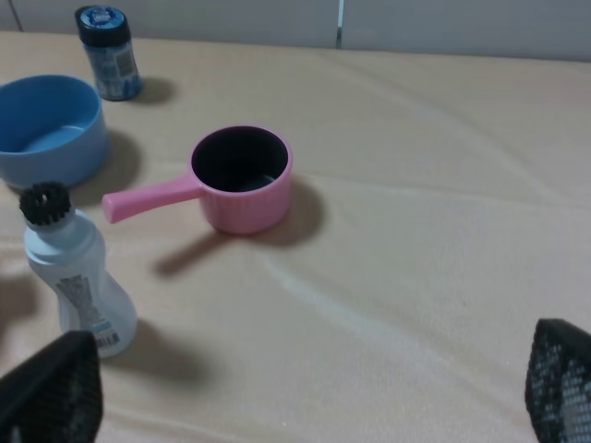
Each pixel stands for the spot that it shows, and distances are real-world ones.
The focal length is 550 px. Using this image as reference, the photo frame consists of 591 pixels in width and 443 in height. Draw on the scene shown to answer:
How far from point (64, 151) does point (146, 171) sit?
0.258ft

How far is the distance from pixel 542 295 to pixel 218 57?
441mm

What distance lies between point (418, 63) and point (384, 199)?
0.23m

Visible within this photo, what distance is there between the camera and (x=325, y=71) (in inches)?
25.42

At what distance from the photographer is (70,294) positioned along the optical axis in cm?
34.2

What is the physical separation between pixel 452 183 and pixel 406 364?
7.88 inches

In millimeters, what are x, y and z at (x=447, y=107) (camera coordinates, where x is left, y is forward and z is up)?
(-166, 604, 127)

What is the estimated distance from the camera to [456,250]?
1.548 ft

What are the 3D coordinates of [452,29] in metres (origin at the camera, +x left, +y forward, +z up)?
(-0.184, 0.654, 0.228)

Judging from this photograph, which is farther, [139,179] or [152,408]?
[139,179]

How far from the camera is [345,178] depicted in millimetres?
529

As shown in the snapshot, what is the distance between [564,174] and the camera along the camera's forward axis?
0.54 meters

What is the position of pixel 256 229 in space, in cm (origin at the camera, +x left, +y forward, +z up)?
(3.2, 47.3, -0.3)

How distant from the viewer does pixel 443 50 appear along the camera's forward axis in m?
0.67

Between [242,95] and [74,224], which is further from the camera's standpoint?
[242,95]

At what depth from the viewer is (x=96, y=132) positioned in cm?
50.3

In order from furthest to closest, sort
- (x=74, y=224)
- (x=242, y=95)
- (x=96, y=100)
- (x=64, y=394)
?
(x=242, y=95) > (x=96, y=100) > (x=74, y=224) > (x=64, y=394)

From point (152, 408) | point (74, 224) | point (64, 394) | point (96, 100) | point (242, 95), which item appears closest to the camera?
point (64, 394)

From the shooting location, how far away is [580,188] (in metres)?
0.52

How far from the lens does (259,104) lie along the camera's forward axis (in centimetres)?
60.2

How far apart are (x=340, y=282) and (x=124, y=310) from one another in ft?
0.55

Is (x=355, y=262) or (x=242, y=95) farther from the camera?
(x=242, y=95)

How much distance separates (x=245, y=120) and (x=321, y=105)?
8.6 centimetres
